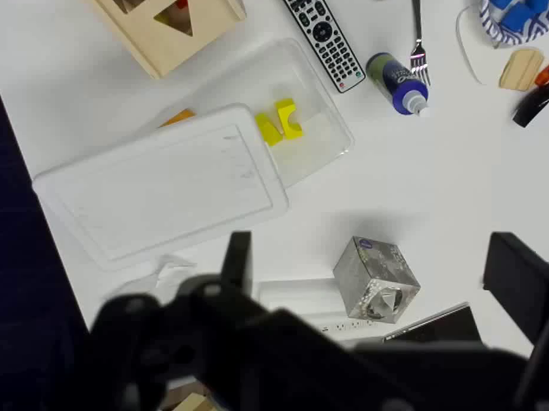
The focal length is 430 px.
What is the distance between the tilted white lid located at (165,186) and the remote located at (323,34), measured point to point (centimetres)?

33.2 cm

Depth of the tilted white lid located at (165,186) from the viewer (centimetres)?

65.5 cm

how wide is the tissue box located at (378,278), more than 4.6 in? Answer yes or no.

yes

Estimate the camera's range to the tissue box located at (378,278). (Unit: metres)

0.823 m

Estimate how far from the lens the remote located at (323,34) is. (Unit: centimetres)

66.0 cm

